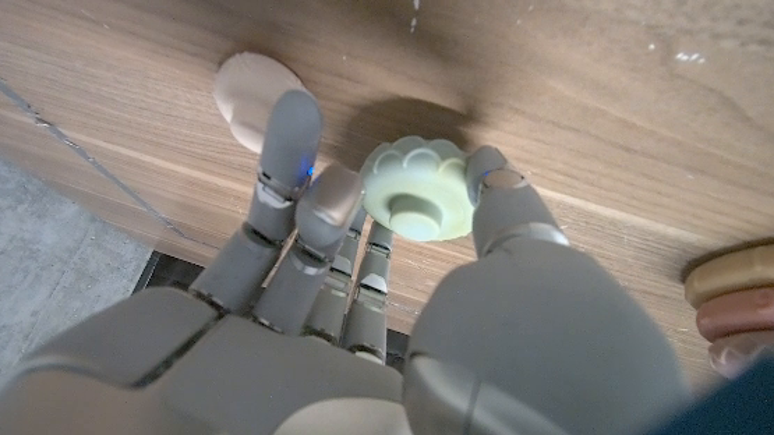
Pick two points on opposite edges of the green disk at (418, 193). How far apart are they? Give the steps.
Actual size: about 4.2 cm
Edges: (418, 137), (418, 241)
Apparent size = 241 - 137 = 104 px
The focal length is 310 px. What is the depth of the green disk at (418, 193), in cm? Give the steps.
Distance from the camera = focal length * actual size / apparent size = 310 * 4.2 / 104 = 12.5 cm
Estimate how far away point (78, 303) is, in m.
0.651
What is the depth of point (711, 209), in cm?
14.1
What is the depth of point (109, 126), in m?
0.253
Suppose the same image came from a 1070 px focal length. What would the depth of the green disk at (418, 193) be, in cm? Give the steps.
Distance from the camera = focal length * actual size / apparent size = 1070 * 4.2 / 104 = 43.2 cm
